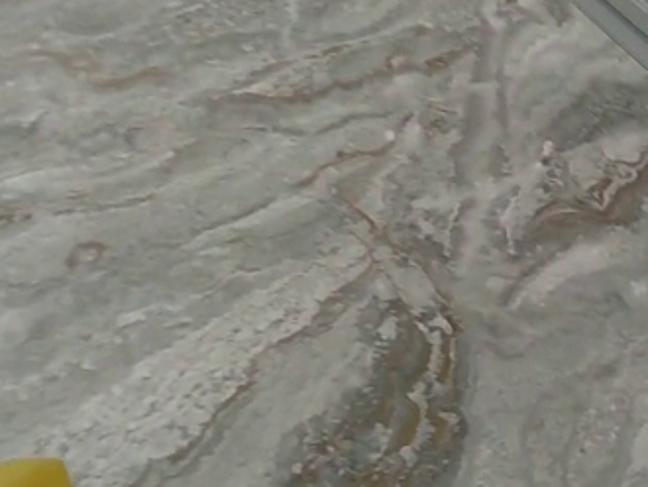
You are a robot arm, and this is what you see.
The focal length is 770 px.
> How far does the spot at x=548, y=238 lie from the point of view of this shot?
~26.9 cm.
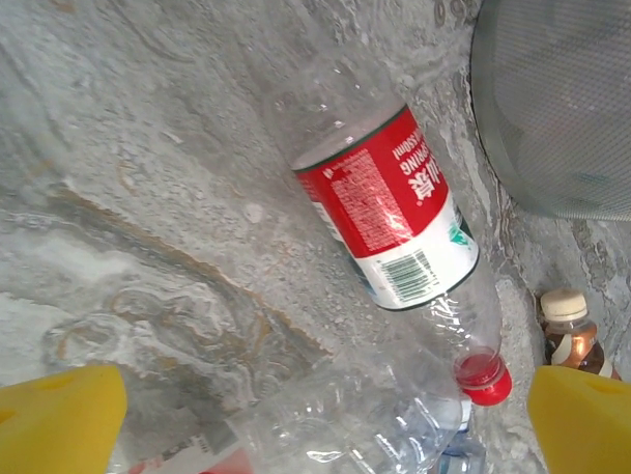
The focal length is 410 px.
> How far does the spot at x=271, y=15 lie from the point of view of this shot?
~21.6 cm.
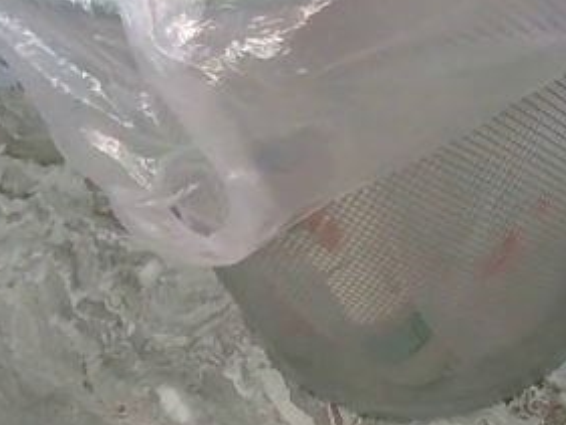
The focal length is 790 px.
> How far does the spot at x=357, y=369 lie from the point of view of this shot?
~38.6 cm.
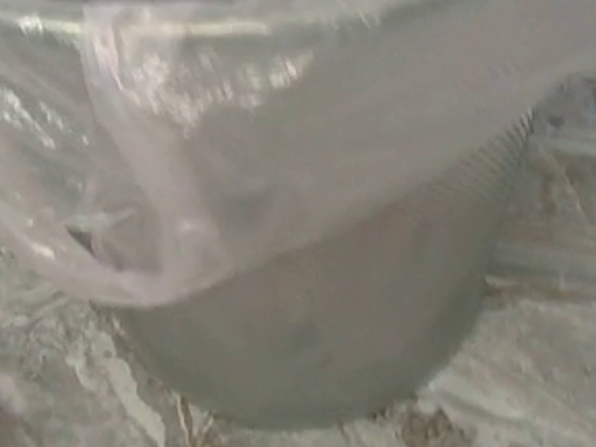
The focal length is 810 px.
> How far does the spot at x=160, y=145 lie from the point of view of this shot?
~19.6 cm.
